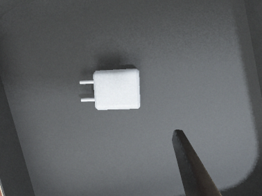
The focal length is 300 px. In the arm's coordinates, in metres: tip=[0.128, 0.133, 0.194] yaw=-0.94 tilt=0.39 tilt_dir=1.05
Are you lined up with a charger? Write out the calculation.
Charger: at (115, 89)
Where the gripper would land: (113, 104)
Gap right in the picture: about 0.001 m
Gap up in the picture: about 0.015 m
Picture right, in the arm's axes = (cos(yaw), sin(yaw)) = (cos(-0.94), sin(-0.94)) = (0.590, -0.808)
Picture up, in the arm's axes = (-sin(yaw), cos(yaw)) = (0.808, 0.590)
Move = gap right * picture right + gap up * picture up = 0.001 * (0.590, -0.808) + 0.015 * (0.808, 0.590) = (0.013, 0.008) m
Goal = tip + move = (0.128, 0.133) + (0.013, 0.008) = (0.141, 0.141) m
Distance to move = sqrt(0.013^2 + 0.008^2) = 0.015 m
Lined up (within 0.02 m)? 0.015 < 0.02, so yes
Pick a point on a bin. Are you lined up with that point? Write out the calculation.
Bin: at (186, 80)
Where the gripper would land: (113, 104)
Gap right in the picture: about 0.072 m
Gap up in the picture: about 0.026 m
Picture right, in the arm's axes = (cos(yaw), sin(yaw)) = (cos(-0.94), sin(-0.94)) = (0.590, -0.808)
Picture up, in the arm's axes = (-sin(yaw), cos(yaw)) = (0.808, 0.590)
Move = gap right * picture right + gap up * picture up = 0.072 * (0.590, -0.808) + 0.026 * (0.808, 0.590) = (0.063, -0.043) m
Goal = tip + move = (0.128, 0.133) + (0.063, -0.043) = (0.191, 0.090) m
Distance to move = sqrt(0.063^2 + (-0.043)^2) = 0.076 m
Lined up (within 0.02 m)? 0.076 >= 0.02, so no
